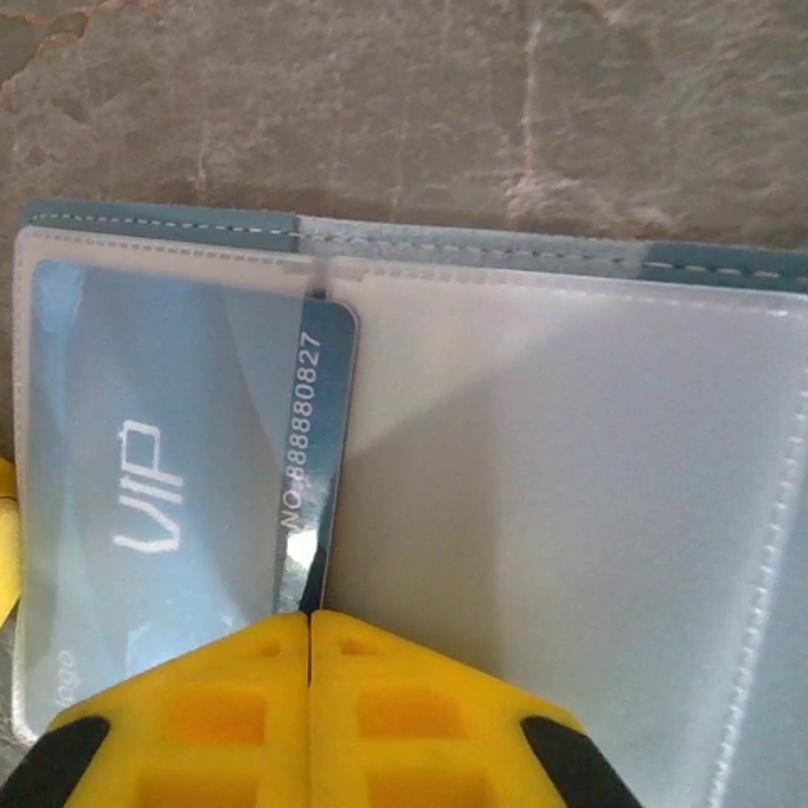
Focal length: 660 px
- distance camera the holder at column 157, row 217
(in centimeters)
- 9.9 cm.
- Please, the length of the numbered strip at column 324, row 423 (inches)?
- 1.7 in.
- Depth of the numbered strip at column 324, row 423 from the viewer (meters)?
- 0.085 m.
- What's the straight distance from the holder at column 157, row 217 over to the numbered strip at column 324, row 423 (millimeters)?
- 41 mm.
